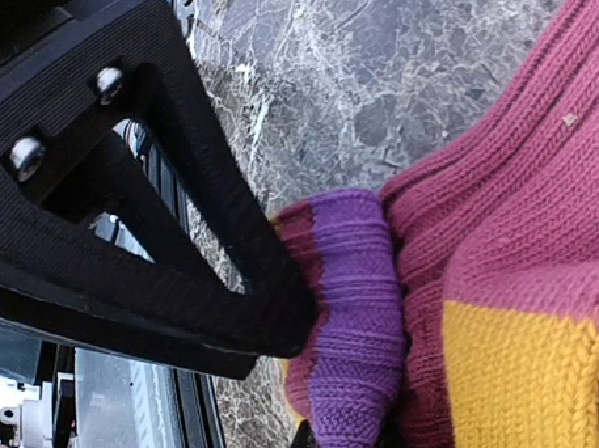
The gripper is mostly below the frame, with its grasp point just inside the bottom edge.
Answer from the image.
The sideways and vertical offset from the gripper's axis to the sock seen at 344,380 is 0.1 centimeters left and 2.4 centimeters up.
